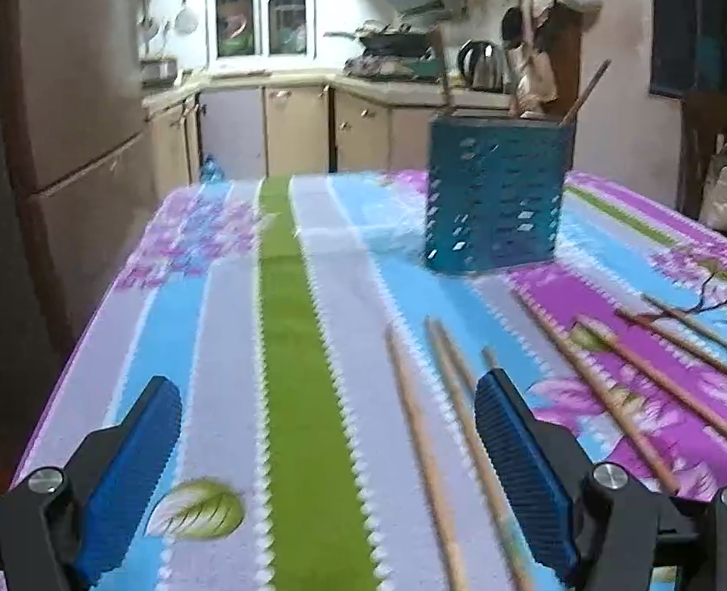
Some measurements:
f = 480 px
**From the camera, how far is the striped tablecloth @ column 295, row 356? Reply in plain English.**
From the lens, the striped tablecloth @ column 295, row 356 is about 31.6 cm away.

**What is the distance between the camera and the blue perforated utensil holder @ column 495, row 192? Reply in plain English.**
From the viewpoint of this photo, the blue perforated utensil holder @ column 495, row 192 is 39.9 cm away.

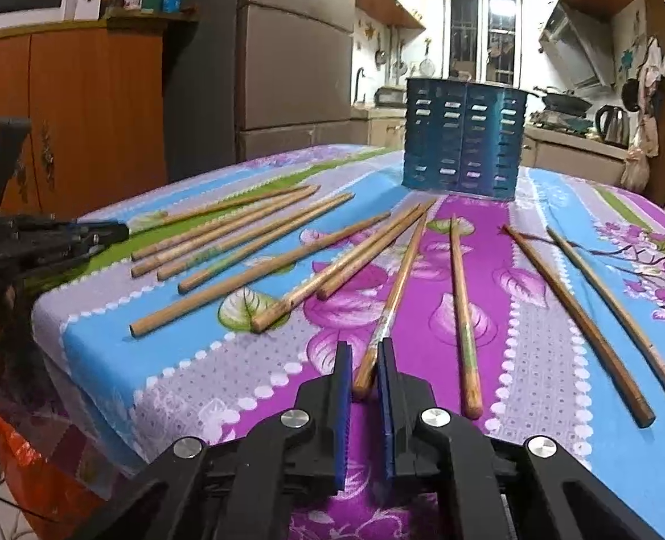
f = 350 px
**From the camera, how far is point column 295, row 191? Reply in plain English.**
From the lens, point column 295, row 191 is about 39.1 cm away.

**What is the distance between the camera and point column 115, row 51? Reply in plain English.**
From the viewpoint of this photo, point column 115, row 51 is 62.9 cm away.

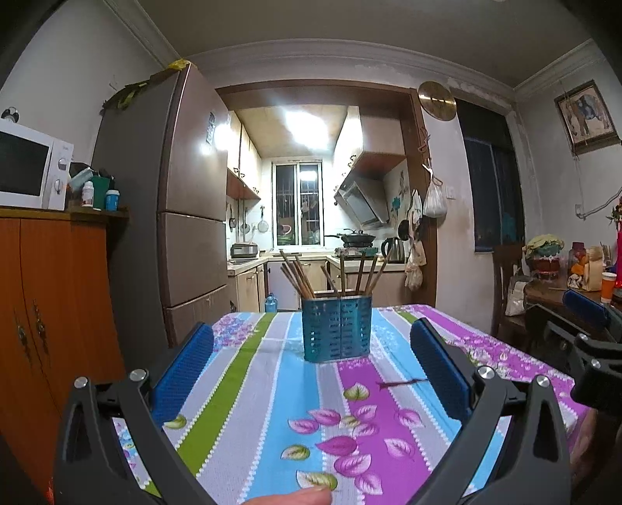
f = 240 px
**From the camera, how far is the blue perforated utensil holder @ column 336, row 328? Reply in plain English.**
From the lens, the blue perforated utensil holder @ column 336, row 328 is about 46.2 cm away.

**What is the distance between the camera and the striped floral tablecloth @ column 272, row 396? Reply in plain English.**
From the viewpoint of this photo, the striped floral tablecloth @ column 272, row 396 is 34.0 cm away.

